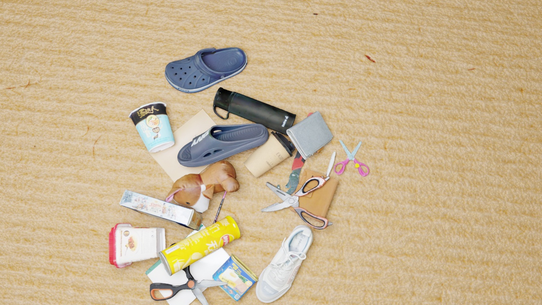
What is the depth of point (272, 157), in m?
1.079
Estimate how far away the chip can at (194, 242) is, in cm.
104.5
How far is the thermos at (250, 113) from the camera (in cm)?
115.8
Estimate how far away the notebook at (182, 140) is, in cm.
116.0
